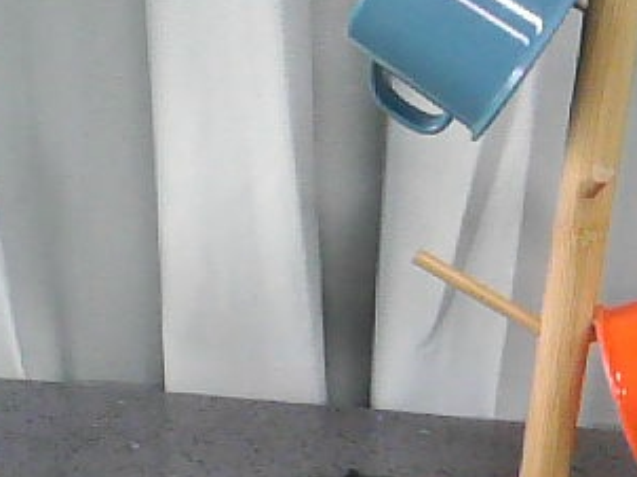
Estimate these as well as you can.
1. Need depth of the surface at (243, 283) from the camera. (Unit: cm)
62.0cm.
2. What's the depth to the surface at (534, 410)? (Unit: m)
0.454m.
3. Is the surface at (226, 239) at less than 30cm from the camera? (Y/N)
N.
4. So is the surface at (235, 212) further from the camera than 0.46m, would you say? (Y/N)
Y.
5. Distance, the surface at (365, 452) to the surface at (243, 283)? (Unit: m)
0.123m.
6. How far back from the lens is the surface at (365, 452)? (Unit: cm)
59.2cm.
